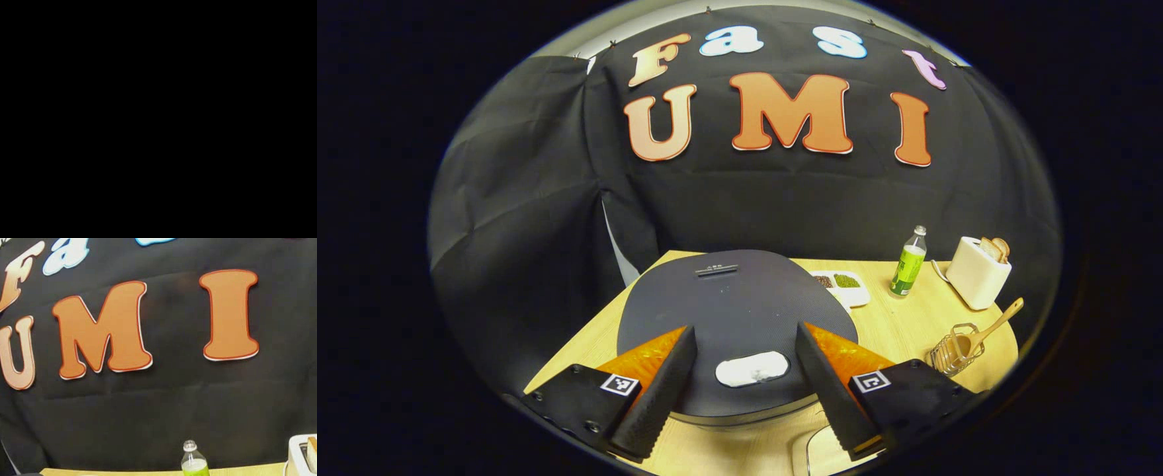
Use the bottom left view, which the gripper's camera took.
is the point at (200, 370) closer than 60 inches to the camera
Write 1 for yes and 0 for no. 1
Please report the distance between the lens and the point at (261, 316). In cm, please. 67.7 centimetres
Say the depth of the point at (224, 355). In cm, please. 71.6 centimetres
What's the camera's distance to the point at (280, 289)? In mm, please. 656 millimetres
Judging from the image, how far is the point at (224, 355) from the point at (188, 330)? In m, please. 0.137 metres
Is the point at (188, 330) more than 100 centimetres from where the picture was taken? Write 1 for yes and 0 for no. 0
